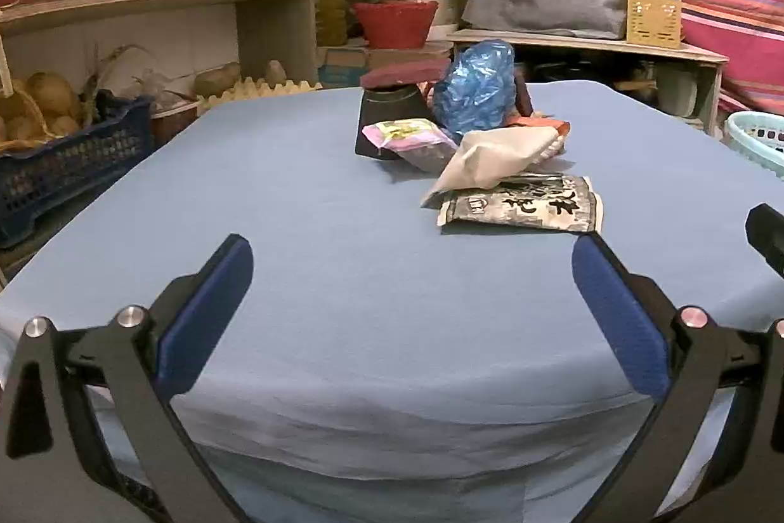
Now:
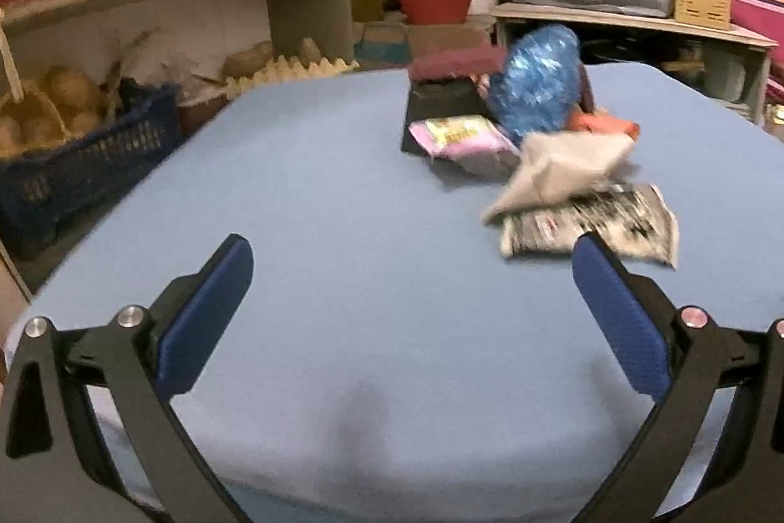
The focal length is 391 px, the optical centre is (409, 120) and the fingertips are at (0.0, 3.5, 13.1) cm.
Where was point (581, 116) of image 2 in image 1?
[517, 118]
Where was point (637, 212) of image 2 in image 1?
[564, 194]
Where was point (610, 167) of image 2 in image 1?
[538, 156]
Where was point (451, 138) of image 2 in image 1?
[397, 134]
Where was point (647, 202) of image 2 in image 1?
[575, 186]
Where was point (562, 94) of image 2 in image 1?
[499, 98]
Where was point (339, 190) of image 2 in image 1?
[295, 184]
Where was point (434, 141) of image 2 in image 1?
[383, 138]
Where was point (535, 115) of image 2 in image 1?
[474, 117]
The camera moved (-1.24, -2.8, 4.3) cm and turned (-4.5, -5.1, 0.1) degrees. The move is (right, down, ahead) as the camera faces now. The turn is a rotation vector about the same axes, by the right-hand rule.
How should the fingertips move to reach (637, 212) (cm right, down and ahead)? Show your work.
Match in image 1: (564, 194)
Lens distortion: too large to triangulate
Depth ≈ 22.3 cm
Right of the camera ≈ 15.2 cm
Down from the camera ≈ 6.1 cm
Offset = (right, down, depth) − fingertips = (15.2, 6.1, 22.3) − (0.0, 3.5, 13.1) = (15.2, 2.6, 9.2) cm
Between the fingers? no
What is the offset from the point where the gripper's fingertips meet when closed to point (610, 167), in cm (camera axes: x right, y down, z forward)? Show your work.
Match in image 1: (538, 156)
Lens distortion: too large to triangulate
Depth ≈ 23.5 cm
Right of the camera ≈ 13.4 cm
Down from the camera ≈ 3.1 cm
Offset = (right, down, depth) − fingertips = (13.4, 3.1, 23.5) − (0.0, 3.5, 13.1) = (13.4, -0.4, 10.4) cm
Between the fingers? no
